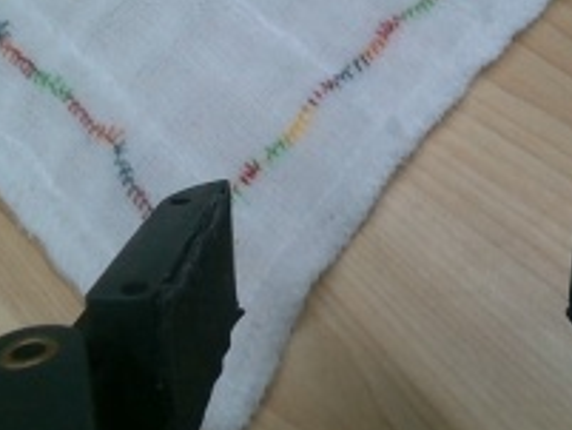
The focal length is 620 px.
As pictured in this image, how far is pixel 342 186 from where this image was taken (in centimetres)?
16.3

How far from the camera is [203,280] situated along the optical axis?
0.08 m

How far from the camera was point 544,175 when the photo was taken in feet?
0.53

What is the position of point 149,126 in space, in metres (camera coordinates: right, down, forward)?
(-0.037, -0.025, 0.175)

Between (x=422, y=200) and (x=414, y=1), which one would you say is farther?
(x=414, y=1)

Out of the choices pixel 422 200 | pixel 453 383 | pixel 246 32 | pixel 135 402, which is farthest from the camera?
pixel 246 32

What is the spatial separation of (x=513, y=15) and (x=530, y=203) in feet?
0.22

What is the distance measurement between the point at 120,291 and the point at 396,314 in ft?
0.30

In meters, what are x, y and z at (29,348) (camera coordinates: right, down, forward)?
(-0.027, 0.014, 0.071)

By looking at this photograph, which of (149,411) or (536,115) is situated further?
(536,115)

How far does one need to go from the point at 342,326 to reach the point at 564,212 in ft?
0.22

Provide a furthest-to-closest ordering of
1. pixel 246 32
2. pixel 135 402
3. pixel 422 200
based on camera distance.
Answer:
pixel 246 32 > pixel 422 200 > pixel 135 402

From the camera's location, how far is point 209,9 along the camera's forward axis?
0.636 feet

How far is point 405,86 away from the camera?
0.581ft

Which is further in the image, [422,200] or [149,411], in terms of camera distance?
[422,200]

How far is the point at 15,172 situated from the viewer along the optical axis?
17.0cm

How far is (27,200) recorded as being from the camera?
0.17 meters

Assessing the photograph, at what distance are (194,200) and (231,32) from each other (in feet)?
0.36

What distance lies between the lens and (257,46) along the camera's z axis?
0.19 m

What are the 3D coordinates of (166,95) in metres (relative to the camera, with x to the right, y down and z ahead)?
(-0.033, -0.034, 0.179)

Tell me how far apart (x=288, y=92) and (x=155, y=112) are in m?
0.04

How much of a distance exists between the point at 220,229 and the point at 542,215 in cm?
10.0

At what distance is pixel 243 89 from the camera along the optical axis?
179mm
